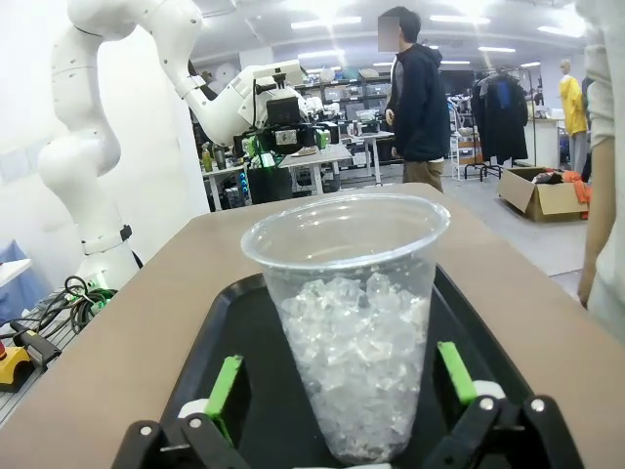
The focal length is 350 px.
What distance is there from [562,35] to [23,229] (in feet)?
27.103

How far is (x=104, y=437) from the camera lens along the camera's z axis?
0.223 m

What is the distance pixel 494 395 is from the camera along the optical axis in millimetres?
94

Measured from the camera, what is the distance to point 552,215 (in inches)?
105.15

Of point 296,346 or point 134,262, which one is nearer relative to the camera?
point 296,346

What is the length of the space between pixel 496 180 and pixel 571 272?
2749 millimetres

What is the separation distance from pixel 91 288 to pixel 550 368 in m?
0.789

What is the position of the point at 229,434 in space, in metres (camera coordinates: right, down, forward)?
(-0.029, 0.066, 0.108)

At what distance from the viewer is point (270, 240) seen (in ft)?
0.564

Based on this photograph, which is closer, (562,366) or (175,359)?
(562,366)

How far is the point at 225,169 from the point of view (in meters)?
2.749

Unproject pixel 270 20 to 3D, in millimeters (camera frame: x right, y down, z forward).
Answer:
(-557, -2947, 3936)

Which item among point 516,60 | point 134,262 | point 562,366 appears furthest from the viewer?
point 516,60

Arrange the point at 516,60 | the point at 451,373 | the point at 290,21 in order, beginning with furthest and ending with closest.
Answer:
the point at 516,60
the point at 290,21
the point at 451,373

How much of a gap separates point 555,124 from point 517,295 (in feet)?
17.457

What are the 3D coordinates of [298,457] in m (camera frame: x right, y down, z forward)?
(-0.009, 0.138, 0.199)

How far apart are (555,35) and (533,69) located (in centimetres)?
90.3

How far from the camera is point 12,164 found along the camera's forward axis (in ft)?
5.195

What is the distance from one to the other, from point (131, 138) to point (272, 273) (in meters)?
1.786

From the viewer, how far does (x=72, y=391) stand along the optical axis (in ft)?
0.909

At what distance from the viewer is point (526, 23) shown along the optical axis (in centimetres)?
434.5

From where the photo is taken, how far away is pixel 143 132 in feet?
5.139

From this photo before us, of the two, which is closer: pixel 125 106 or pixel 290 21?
pixel 125 106
